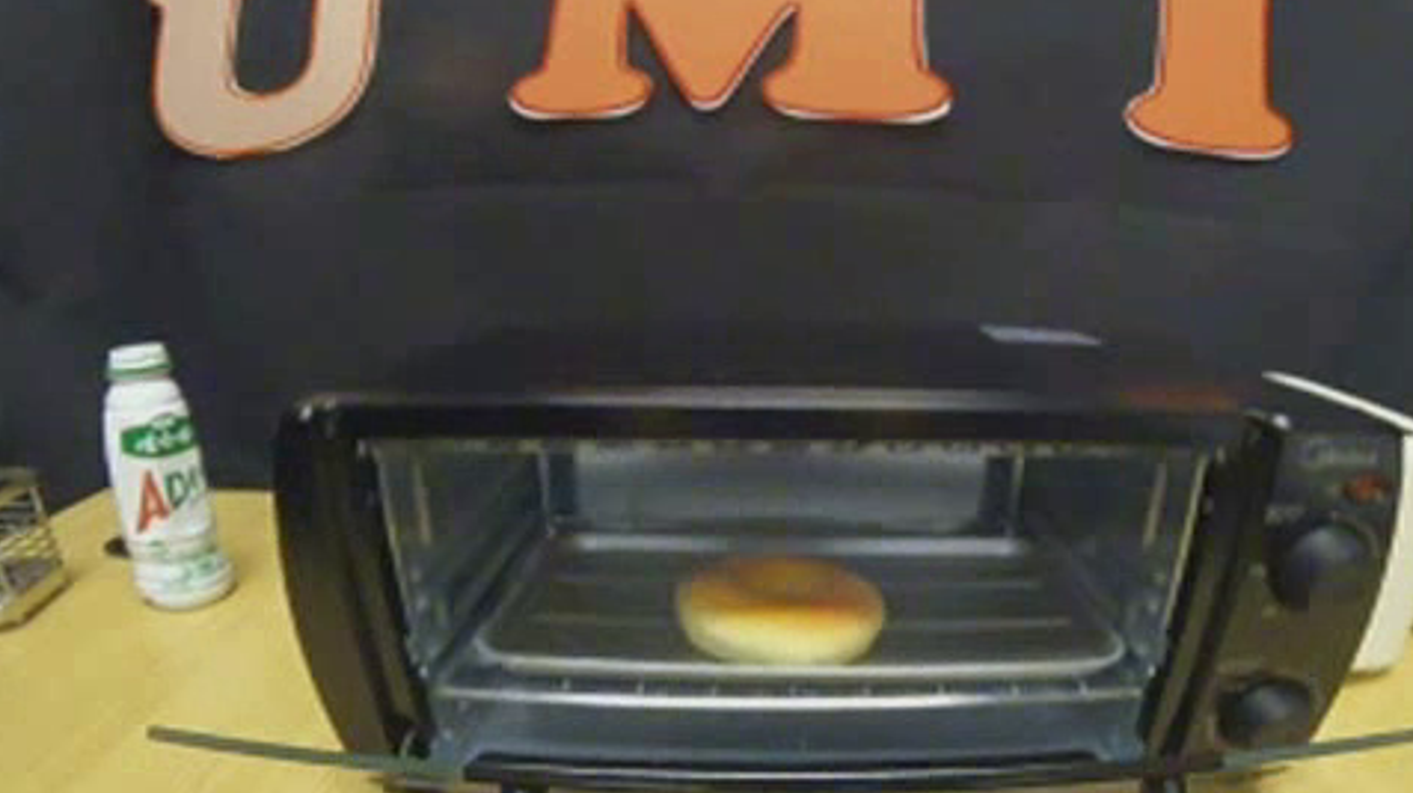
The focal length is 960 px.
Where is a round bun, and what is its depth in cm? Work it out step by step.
Position in the image: (782, 607)
Endpoints: (678, 611), (886, 611)
Apparent span = 886 − 678 = 208 px
Real span ≈ 7.8 cm
Distance from the camera = focal length × real span ÷ apparent span = 960 × 7.8 ÷ 208 = 36.0 cm
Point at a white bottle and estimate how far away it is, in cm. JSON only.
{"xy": [164, 479], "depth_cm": 47.5}
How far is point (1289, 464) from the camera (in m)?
0.275
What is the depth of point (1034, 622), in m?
0.372
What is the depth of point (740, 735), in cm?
33.1
